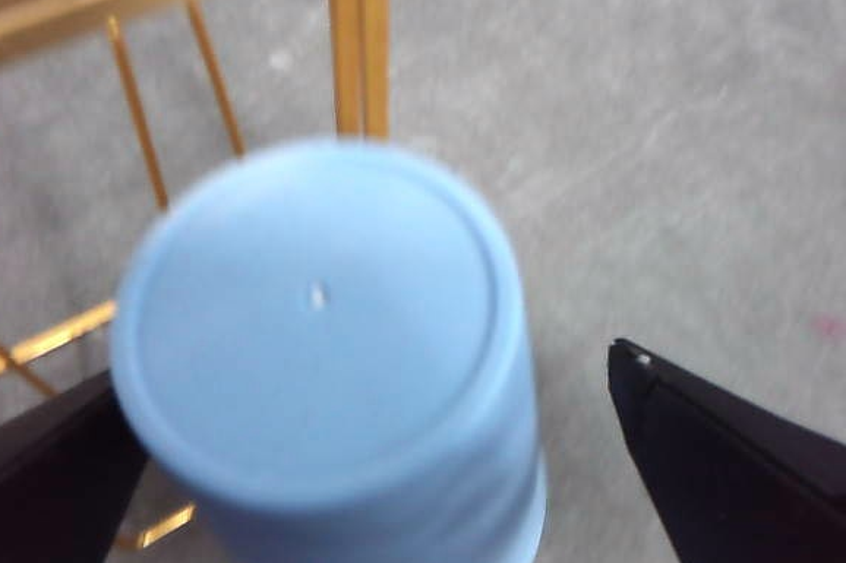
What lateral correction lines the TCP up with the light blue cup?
Left by 1.0 centimetres.
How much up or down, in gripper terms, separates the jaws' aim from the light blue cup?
Up by 2.5 centimetres.
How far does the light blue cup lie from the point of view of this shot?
8.7 centimetres.
